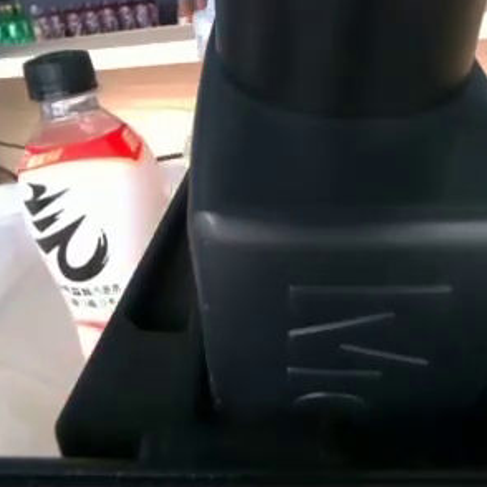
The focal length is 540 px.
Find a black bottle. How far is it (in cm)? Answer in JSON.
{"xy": [360, 222], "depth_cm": 5.2}
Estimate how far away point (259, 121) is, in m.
0.06
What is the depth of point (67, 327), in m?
0.30
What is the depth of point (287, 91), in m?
0.06
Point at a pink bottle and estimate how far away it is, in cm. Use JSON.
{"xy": [85, 222], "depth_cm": 23.7}
